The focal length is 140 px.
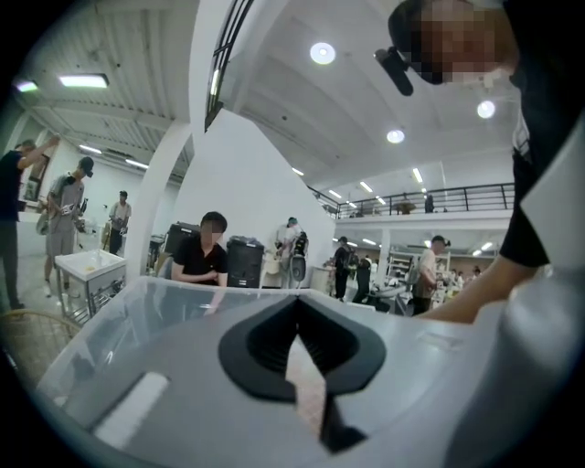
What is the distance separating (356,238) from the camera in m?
6.396

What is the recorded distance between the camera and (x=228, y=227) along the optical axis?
7.993 feet

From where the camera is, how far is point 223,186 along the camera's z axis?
7.870 ft

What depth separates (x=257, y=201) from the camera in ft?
9.162

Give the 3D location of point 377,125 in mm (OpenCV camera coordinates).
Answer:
(3275, -3998, 4149)

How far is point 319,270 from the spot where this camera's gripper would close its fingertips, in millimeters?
3373

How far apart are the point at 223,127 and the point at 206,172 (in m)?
1.107

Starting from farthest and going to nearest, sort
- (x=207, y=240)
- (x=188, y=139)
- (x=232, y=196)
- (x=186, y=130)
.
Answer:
(x=232, y=196) → (x=188, y=139) → (x=186, y=130) → (x=207, y=240)

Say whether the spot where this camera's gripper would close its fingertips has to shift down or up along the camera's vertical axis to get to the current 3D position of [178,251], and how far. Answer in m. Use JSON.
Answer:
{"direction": "down", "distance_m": 0.127}

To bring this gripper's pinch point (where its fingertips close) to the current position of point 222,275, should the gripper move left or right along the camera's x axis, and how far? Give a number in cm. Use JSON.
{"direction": "left", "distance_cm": 59.6}

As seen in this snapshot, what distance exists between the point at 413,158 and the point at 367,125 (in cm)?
268.0

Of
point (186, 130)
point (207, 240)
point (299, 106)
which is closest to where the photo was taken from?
point (207, 240)

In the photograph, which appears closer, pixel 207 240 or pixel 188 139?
pixel 207 240

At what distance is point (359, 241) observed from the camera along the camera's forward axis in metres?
6.541

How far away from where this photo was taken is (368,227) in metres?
4.955

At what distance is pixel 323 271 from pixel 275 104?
20.183 ft

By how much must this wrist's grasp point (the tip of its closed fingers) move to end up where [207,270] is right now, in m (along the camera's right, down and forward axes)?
(-0.689, 0.283, 0.848)

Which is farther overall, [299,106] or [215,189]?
[299,106]

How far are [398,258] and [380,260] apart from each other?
137.7 centimetres

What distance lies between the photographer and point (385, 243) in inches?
166.51

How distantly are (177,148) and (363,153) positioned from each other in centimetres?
702.3

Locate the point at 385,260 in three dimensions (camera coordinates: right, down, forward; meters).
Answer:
(3.056, 1.121, 4.062)

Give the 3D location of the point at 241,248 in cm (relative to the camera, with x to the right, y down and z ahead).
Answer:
(-75.6, 29.6, 190.0)

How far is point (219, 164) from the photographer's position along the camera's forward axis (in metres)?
2.347

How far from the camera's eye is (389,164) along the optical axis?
220.25 inches

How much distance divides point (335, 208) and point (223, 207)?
5.548 meters

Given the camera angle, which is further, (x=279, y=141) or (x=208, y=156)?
(x=279, y=141)
